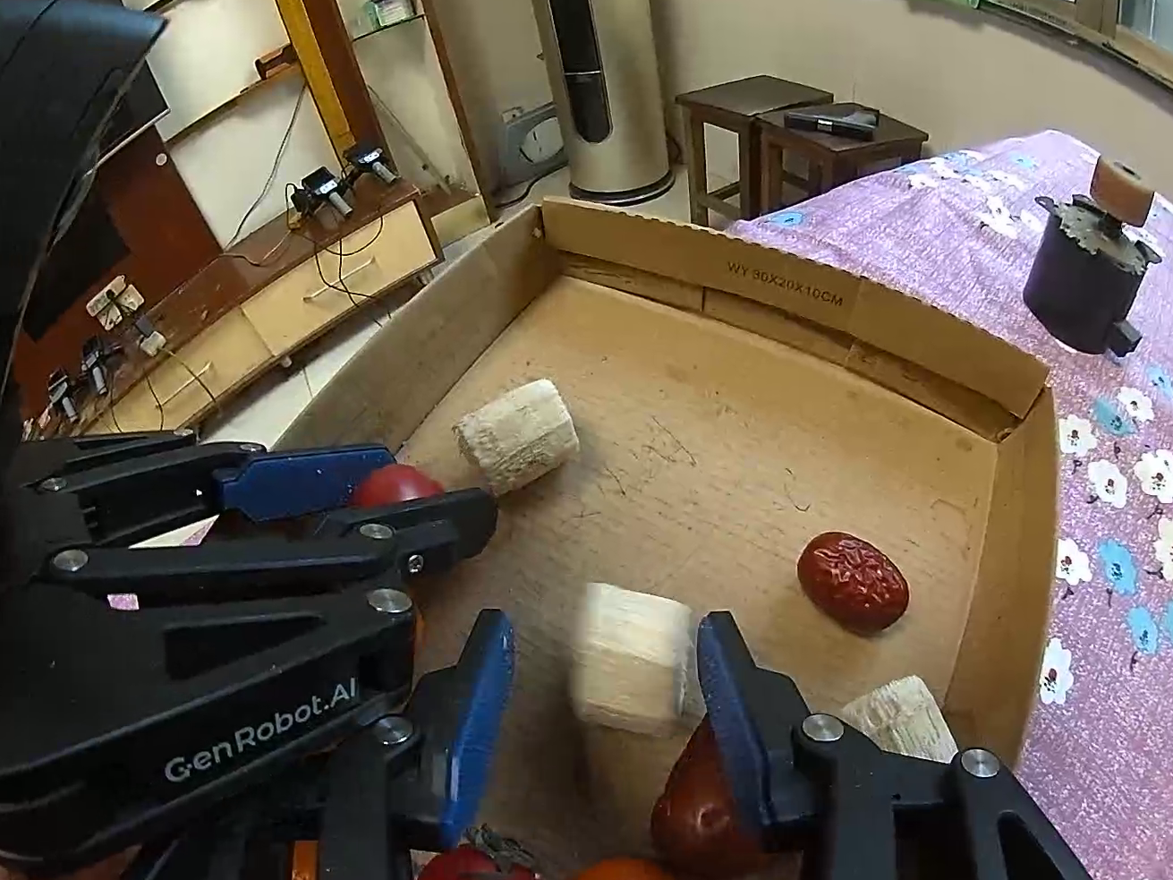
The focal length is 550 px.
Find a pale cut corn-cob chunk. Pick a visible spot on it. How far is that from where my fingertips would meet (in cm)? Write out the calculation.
Where the fingertips would meet: pixel (606, 635), depth ~ 12.9 cm
Pale cut corn-cob chunk: pixel (632, 666), depth ~ 11.1 cm
Forward = object depth - fingertip depth = 11.1 - 12.9 = -1.8 cm
Right of the fingertips ~ 0.5 cm
Down from the fingertips ~ 0.2 cm
Total distance = sqrt(forward**2 + right**2 + down**2) = sqrt((-1.8)**2 + 0.5**2 + 0.2**2) = 1.9 cm
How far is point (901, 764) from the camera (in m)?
0.069
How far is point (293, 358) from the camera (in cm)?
151.9
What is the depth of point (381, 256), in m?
1.379
